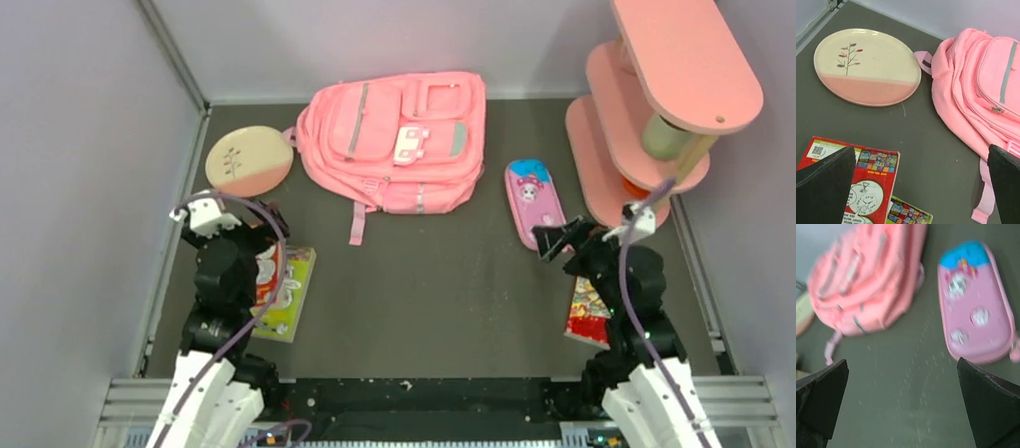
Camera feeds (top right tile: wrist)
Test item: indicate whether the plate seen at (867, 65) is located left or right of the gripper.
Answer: Left
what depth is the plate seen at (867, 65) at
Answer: 45.4 centimetres
